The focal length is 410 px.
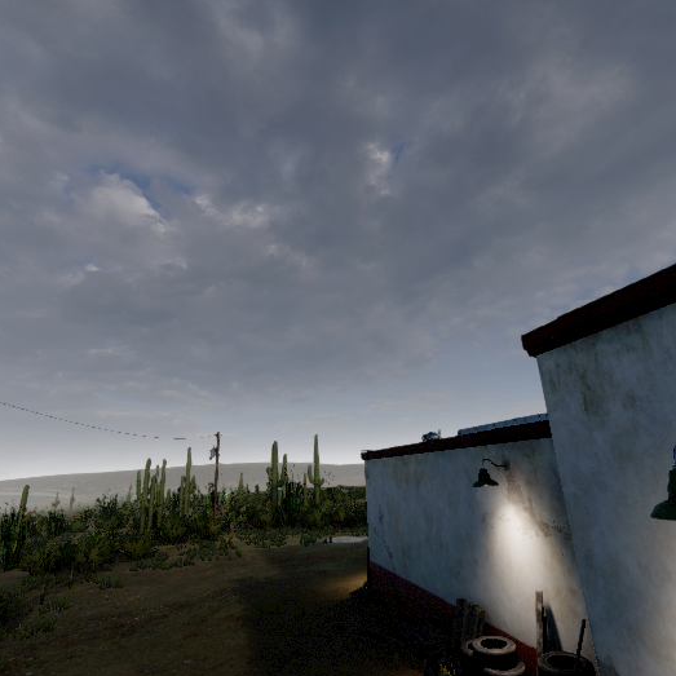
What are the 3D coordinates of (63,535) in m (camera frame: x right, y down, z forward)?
(-33.41, 24.36, 54.19)

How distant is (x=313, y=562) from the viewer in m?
20.1

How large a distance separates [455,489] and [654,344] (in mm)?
6582

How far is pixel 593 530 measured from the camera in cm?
373

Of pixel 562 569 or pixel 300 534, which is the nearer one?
pixel 562 569

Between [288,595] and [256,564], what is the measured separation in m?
9.01

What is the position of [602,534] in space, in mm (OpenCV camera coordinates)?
(2425, 1792, 3636)

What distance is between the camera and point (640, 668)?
10.7ft

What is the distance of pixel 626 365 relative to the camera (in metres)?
3.46

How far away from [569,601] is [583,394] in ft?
13.0

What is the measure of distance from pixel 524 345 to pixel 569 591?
403cm

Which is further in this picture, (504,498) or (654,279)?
(504,498)

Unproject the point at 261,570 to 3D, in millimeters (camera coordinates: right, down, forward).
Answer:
(-3371, 10622, 19429)

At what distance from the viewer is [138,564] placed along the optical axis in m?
22.5

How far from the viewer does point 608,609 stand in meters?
3.57

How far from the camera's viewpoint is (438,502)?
962 cm

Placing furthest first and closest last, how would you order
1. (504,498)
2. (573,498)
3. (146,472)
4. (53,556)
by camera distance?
(146,472) → (53,556) → (504,498) → (573,498)

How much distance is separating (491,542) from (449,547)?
1705mm

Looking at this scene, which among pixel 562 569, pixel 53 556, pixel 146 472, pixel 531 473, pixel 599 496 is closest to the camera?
pixel 599 496

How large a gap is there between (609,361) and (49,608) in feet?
65.9

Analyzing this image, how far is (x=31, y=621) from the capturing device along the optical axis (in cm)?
1505

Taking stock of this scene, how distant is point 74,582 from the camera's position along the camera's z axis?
20.6 meters

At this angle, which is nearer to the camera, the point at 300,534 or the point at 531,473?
the point at 531,473
